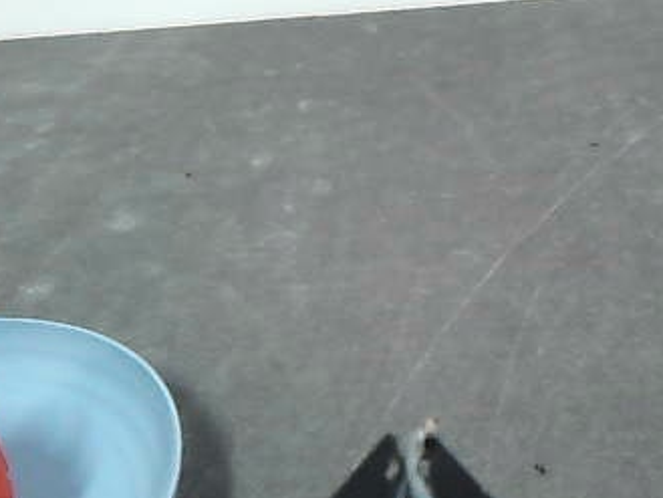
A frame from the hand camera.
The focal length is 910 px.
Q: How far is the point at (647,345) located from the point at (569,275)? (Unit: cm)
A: 5.6
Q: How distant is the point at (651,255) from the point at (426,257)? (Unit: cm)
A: 9.9
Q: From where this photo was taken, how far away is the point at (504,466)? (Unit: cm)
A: 29.1
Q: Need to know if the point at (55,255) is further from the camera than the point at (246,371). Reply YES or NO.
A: YES
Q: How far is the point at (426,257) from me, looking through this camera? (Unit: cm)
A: 40.9
